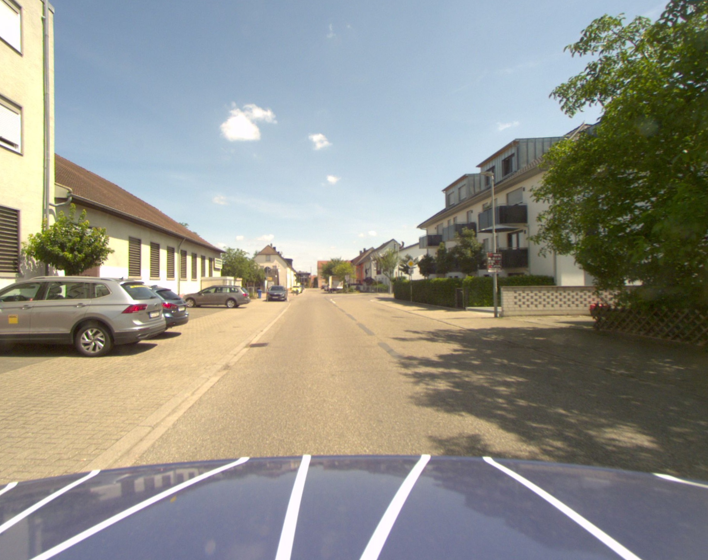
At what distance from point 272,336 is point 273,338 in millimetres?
492

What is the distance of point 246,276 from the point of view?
42.5m

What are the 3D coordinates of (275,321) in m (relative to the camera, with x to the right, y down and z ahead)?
(-3.58, 1.89, 15.93)

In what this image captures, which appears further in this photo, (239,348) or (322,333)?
(322,333)

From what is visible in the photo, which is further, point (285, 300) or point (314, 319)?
point (285, 300)

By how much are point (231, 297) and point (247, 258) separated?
71.3ft

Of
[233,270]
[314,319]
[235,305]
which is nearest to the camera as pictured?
[314,319]

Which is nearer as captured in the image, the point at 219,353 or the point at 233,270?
the point at 219,353

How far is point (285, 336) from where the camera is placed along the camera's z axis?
11724 mm

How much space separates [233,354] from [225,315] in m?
10.5

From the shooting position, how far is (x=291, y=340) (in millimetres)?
10365

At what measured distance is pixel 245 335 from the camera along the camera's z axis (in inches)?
438

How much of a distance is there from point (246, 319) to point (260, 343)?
20.7 ft

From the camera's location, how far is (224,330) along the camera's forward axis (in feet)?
41.1

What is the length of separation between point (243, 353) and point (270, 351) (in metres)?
0.66

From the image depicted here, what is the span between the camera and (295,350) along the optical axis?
881cm

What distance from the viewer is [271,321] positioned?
50.7ft

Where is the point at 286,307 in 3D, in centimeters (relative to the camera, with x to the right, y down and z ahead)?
(-467, 195, 2421)

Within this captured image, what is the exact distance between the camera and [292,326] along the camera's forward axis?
1364 cm

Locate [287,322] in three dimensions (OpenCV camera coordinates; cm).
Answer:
(-295, 186, 1537)

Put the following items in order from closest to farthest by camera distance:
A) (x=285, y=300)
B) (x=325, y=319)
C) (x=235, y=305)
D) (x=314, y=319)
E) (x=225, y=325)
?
1. (x=225, y=325)
2. (x=314, y=319)
3. (x=325, y=319)
4. (x=235, y=305)
5. (x=285, y=300)

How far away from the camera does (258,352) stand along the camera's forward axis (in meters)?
8.74

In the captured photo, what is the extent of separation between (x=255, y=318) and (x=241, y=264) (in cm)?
2865
